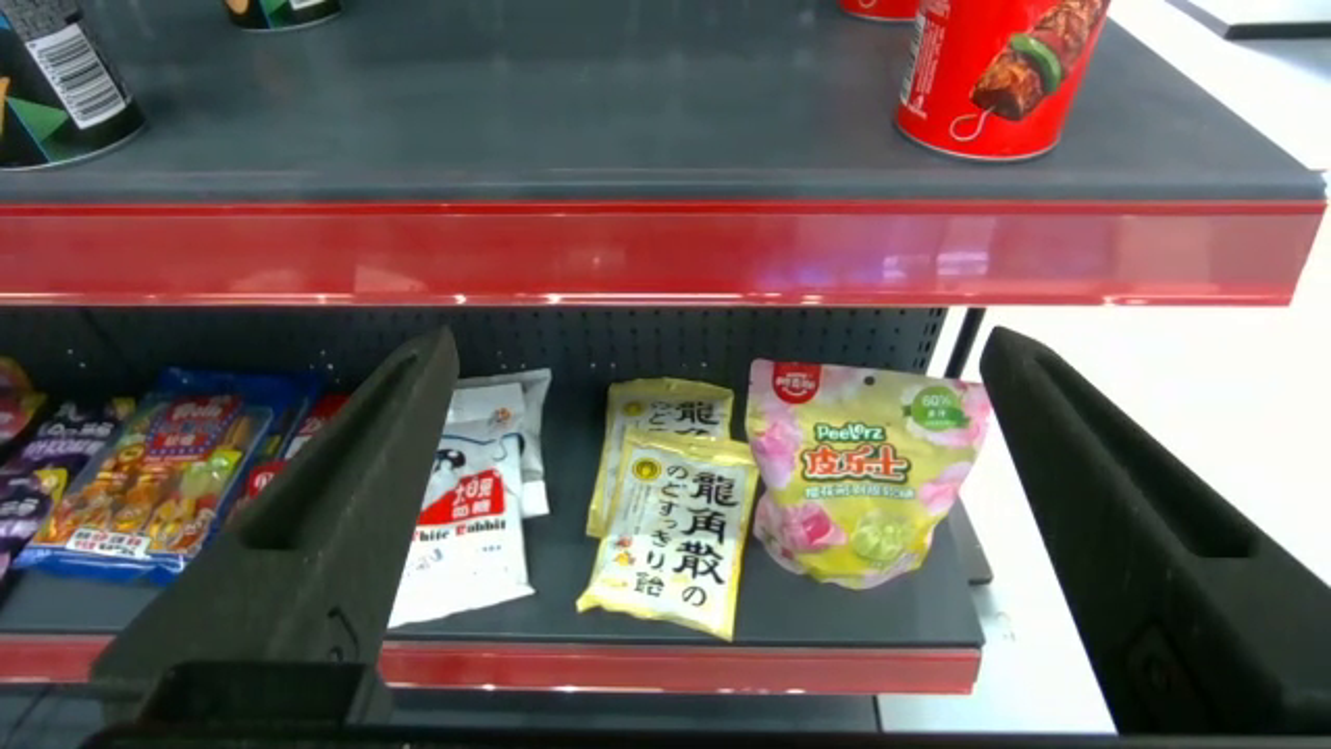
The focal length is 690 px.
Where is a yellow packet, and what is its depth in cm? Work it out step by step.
Position in the image: (670, 510)
Edges: (607, 512), (746, 540)
Size in the image = √((746 - 607)² + (540 - 512)²) = 142 px
Real size ≈ 12.7 cm
Depth = focal length · real size / size in the image = 690 · 12.7 / 142 = 61.7 cm
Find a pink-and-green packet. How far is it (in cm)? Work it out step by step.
Position in the image: (857, 489)
Edges: (758, 467), (959, 489)
Size in the image = √((959 - 758)² + (489 - 467)²) = 202 px
Real size ≈ 15.6 cm
Depth = focal length · real size / size in the image = 690 · 15.6 / 202 = 53.3 cm
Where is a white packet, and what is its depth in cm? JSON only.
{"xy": [468, 519], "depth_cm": 61.2}
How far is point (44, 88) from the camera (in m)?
0.264
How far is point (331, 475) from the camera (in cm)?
8.9
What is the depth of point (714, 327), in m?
0.724
